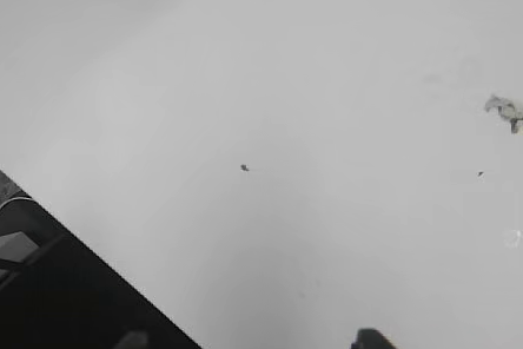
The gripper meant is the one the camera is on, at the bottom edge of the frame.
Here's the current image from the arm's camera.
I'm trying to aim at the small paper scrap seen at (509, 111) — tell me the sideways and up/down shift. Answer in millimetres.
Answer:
right by 142 mm / up by 2 mm
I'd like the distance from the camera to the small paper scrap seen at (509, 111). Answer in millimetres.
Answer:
about 306 mm
